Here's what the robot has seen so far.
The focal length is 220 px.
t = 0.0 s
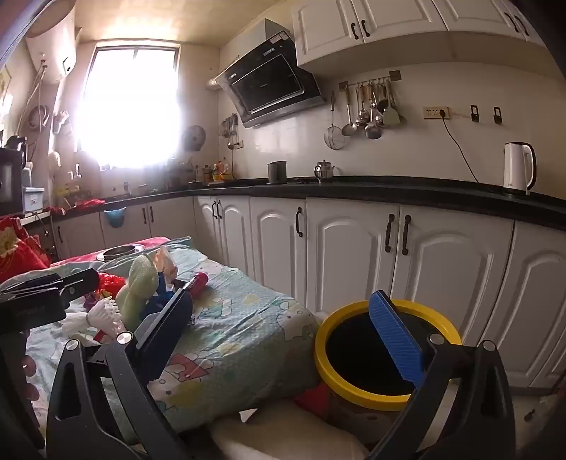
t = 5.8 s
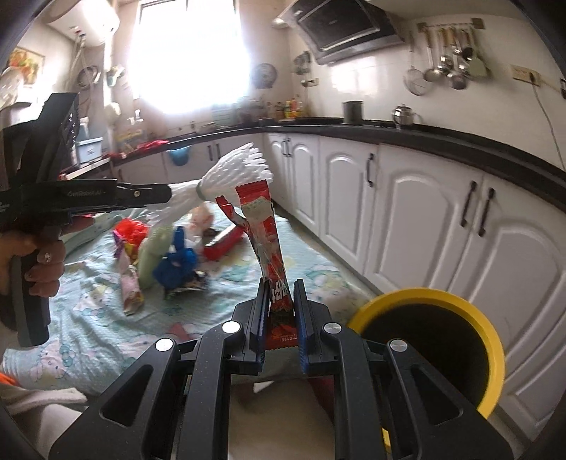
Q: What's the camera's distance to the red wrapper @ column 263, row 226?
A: ~0.11 m
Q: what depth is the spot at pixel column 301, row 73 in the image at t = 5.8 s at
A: ~1.78 m
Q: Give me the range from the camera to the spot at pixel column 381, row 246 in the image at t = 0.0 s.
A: ~0.68 m
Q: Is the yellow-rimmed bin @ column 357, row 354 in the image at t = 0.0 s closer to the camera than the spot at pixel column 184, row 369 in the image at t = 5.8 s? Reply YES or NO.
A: NO
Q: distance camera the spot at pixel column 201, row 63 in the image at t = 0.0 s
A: ~2.01 m
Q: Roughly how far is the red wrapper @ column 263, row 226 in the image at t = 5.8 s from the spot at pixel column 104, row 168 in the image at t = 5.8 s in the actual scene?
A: ~1.77 m
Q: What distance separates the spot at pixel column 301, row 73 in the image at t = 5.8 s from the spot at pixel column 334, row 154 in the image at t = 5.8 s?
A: ~1.53 m
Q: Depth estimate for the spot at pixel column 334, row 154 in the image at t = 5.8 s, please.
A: ~0.92 m
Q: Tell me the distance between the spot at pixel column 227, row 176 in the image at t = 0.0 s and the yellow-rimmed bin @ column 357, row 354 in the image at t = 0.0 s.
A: ~1.98 m
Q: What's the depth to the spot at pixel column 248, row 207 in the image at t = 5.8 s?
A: ~0.11 m
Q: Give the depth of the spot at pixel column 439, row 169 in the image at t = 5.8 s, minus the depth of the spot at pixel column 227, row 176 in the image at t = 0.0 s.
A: -1.60 m
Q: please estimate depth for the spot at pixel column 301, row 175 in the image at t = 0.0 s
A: ~1.60 m
